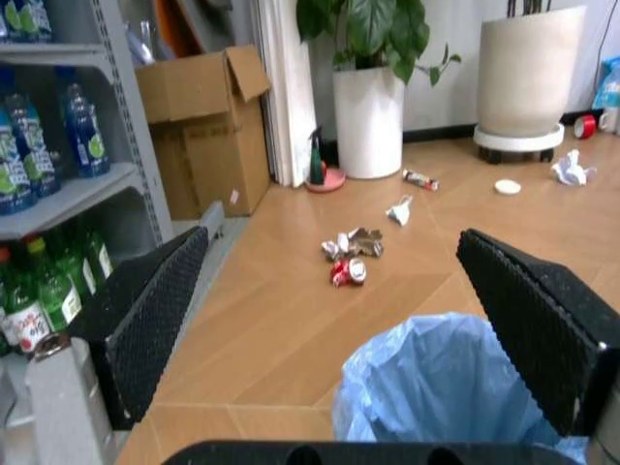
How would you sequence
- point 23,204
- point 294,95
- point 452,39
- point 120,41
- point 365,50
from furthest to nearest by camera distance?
point 452,39 > point 294,95 > point 365,50 > point 120,41 > point 23,204

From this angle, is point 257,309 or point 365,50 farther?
point 365,50

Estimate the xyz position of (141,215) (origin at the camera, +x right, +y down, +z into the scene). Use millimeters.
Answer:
(-484, -41, 916)

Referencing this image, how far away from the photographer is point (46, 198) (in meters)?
0.695

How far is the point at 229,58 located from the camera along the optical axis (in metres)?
1.218

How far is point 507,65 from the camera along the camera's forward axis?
1401mm

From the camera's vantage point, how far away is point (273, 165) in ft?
5.632

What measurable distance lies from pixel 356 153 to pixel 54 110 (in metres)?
1.191

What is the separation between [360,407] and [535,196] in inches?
49.87

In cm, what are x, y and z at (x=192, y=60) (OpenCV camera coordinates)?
(-44.4, -50.5, 121.0)

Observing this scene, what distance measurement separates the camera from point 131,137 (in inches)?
33.24

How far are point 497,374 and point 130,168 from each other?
88.0 centimetres

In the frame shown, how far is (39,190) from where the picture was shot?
0.690 metres

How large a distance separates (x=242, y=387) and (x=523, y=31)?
5.029 feet

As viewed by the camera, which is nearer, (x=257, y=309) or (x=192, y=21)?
(x=257, y=309)

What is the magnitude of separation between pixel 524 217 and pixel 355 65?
93.0cm

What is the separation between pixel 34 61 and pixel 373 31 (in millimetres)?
1080

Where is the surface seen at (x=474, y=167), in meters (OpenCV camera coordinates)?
(0.841, -0.252, 1.564)

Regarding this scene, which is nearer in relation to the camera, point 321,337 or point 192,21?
point 321,337

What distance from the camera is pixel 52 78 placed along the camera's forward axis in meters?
0.793

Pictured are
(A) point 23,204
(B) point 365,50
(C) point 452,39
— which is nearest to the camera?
(A) point 23,204

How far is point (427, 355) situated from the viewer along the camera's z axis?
16.64 inches

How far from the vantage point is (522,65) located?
136.3cm
